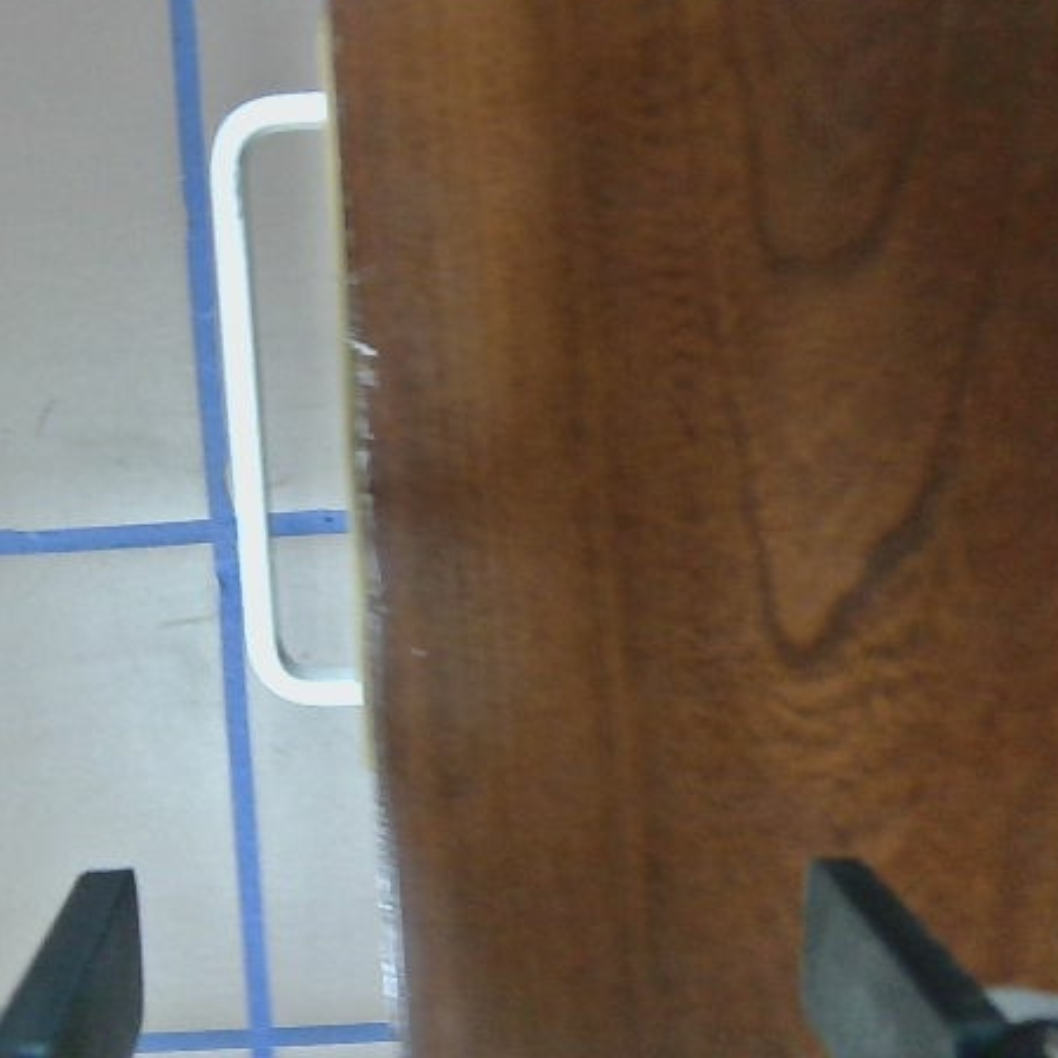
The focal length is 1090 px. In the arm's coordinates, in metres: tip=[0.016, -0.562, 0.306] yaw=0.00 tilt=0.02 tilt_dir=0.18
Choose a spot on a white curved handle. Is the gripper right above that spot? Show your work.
White curved handle: pixel (283, 111)
Spot straight below the gripper: (429, 698)
Error right in the image ≈ -0.045 m
Error up in the image ≈ 0.182 m
Image right, in the arm's axes = (cos(yaw), sin(yaw)) = (cos(0.00), sin(0.00)) = (1.000, 0.000)
Image up, in the arm's axes = (-sin(yaw), cos(yaw)) = (0.000, 1.000)
Move = error right × image right + error up × image up = -0.045 × (1.000, 0.000) + 0.182 × (0.000, 1.000) = (-0.045, 0.182) m
Goal = tip + move = (0.016, -0.562) + (-0.045, 0.182) = (-0.029, -0.380) m
Distance to move = √((-0.045)² + 0.182²) = 0.187 m
Lined up (within 0.02 m)? 0.187 ≥ 0.02, so no
